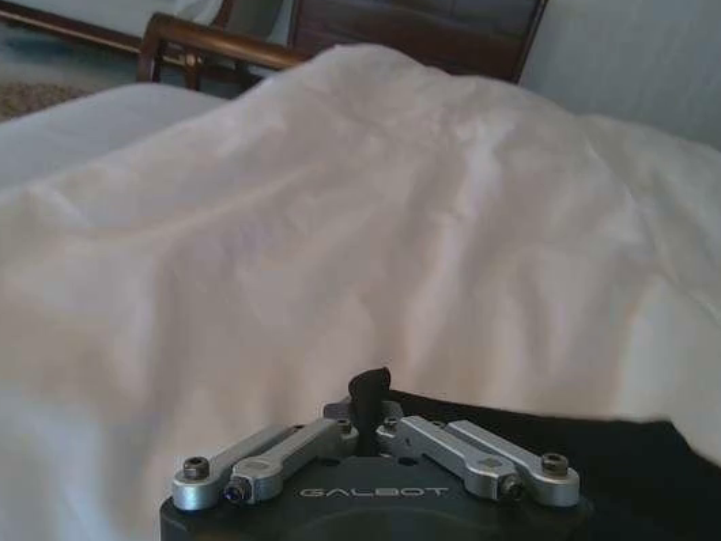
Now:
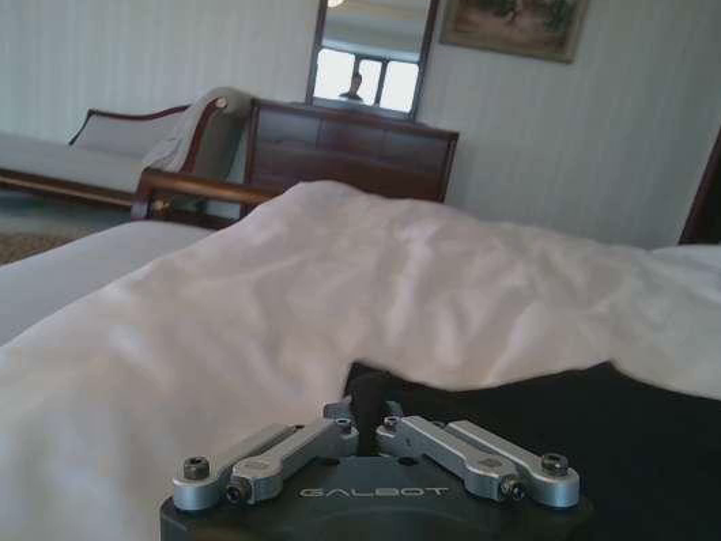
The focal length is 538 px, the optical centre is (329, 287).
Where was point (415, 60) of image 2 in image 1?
out of view
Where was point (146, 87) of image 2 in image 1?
out of view
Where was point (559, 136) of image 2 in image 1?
[680, 0]
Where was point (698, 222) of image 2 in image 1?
out of view
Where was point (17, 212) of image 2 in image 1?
[40, 59]
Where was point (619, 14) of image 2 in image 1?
out of view
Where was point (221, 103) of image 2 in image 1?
out of view
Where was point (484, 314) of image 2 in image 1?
[575, 311]
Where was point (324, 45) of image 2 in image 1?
out of view
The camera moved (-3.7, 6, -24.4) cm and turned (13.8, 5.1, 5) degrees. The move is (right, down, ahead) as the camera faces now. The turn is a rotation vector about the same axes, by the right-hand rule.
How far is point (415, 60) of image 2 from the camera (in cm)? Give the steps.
In image 1: out of view, so can't triangulate
Depth ≈ 326.8 cm
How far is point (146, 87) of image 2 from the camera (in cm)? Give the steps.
In image 1: out of view, so can't triangulate
Depth ≈ 348.9 cm
